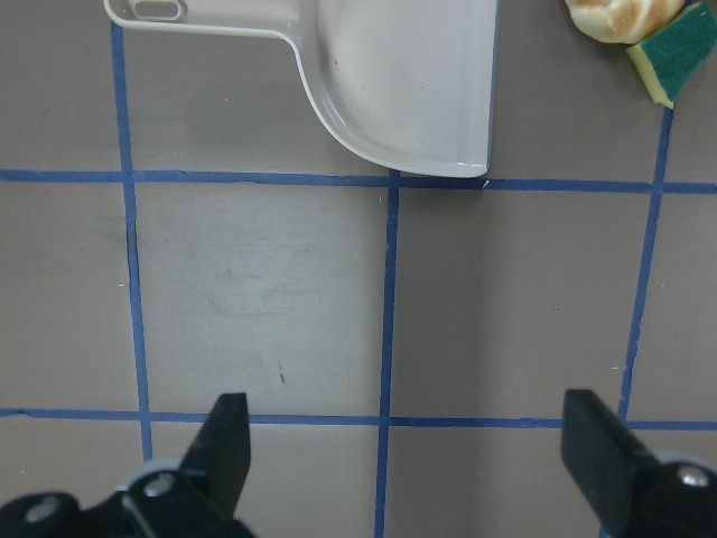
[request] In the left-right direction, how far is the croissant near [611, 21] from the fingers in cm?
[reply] 17.8 centimeters to the right.
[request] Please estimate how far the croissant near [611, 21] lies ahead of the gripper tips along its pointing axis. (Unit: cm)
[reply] 30.9 centimeters.
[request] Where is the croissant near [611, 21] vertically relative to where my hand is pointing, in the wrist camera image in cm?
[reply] 17.8 centimeters up.
